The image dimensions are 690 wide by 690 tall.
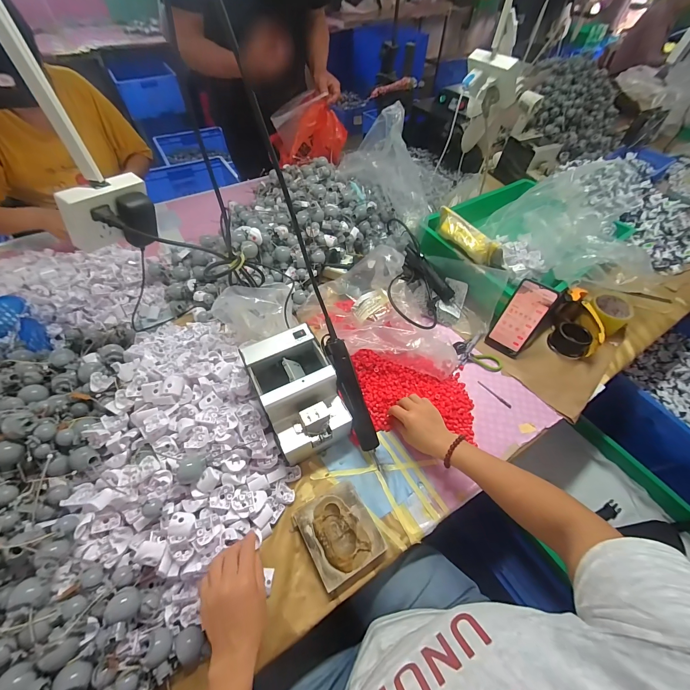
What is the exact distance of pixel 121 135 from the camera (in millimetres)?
1077

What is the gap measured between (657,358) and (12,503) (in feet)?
5.561

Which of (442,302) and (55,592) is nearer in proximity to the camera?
(55,592)

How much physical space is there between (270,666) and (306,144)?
4.498 ft

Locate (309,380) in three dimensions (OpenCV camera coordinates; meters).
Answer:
(-0.056, 0.056, 0.486)

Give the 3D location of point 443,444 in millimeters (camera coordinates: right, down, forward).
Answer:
(161, 162, 506)

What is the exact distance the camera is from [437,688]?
0.242 meters

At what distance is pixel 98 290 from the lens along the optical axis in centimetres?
72.2

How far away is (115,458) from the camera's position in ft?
1.574

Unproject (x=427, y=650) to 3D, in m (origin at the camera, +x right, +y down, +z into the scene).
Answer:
(0.073, 0.270, 0.274)

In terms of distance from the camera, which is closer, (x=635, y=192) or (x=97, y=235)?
(x=97, y=235)

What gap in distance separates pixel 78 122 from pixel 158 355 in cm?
94.2

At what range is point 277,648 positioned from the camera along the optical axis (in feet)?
1.401

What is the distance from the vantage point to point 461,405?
2.031 feet

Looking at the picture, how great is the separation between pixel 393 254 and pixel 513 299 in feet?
0.920

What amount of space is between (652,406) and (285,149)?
145.0 centimetres

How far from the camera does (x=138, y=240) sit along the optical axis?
0.534 m

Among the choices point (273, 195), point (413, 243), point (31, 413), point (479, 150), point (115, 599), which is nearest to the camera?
point (115, 599)

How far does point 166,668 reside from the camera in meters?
0.390

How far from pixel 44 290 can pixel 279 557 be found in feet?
2.454

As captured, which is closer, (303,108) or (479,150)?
(303,108)

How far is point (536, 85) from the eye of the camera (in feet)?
5.148

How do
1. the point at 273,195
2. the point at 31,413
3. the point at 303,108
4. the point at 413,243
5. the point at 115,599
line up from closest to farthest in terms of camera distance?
1. the point at 115,599
2. the point at 31,413
3. the point at 413,243
4. the point at 273,195
5. the point at 303,108
